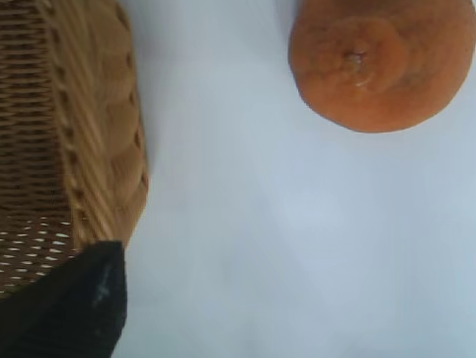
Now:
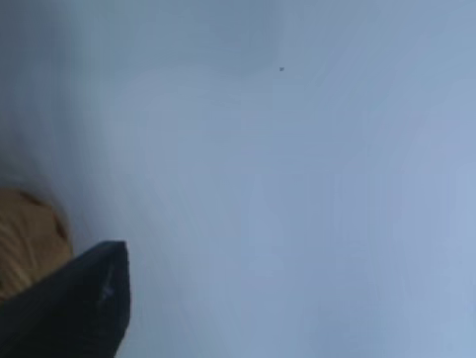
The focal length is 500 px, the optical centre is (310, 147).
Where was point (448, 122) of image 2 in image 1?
out of view
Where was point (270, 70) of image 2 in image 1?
out of view
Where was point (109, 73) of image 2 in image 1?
out of view
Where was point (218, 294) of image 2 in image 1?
[293, 117]
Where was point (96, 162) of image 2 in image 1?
out of view
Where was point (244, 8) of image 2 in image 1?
out of view
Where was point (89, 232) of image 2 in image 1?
[164, 32]
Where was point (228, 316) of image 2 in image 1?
[302, 144]
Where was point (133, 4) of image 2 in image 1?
out of view
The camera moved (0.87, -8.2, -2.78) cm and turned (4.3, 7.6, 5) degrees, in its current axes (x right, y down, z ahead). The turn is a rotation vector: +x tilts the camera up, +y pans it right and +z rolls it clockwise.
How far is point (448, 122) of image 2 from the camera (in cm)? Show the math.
Match in image 1: out of view, so can't triangulate
Depth ≈ 28.0 cm
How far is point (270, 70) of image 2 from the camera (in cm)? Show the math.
Match in image 1: out of view, so can't triangulate
Depth ≈ 26.6 cm
